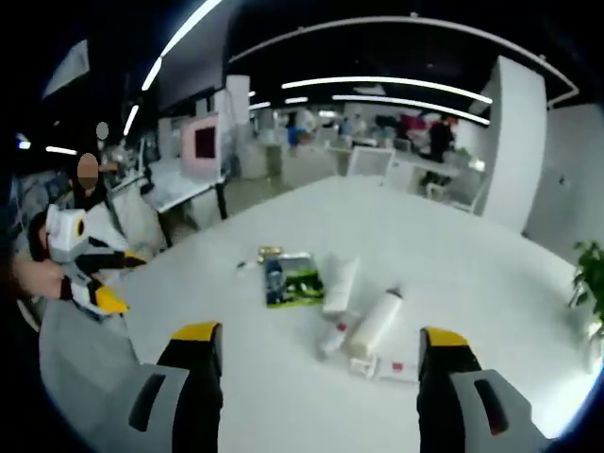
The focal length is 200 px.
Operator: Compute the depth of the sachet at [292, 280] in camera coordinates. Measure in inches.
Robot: 16.1 inches.
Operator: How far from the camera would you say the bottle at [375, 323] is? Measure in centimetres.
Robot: 28.1 centimetres.
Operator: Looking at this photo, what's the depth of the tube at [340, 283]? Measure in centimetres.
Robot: 38.5 centimetres.
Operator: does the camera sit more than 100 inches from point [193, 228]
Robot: No.
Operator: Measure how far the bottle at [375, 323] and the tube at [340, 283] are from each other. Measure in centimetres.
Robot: 12.1 centimetres.
